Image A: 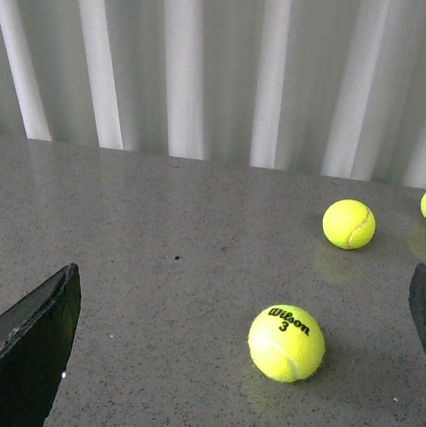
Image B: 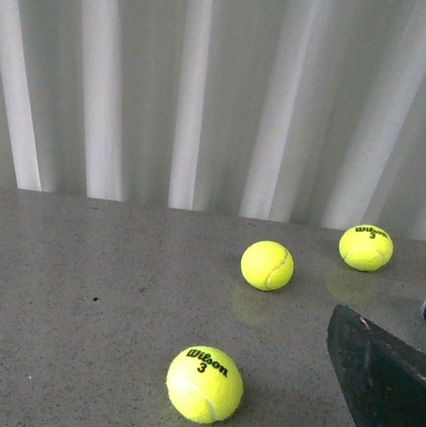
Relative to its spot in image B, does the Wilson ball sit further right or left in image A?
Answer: Right.
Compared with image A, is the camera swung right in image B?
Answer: Yes.
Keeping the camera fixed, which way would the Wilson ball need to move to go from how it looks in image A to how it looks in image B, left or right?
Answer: Left.
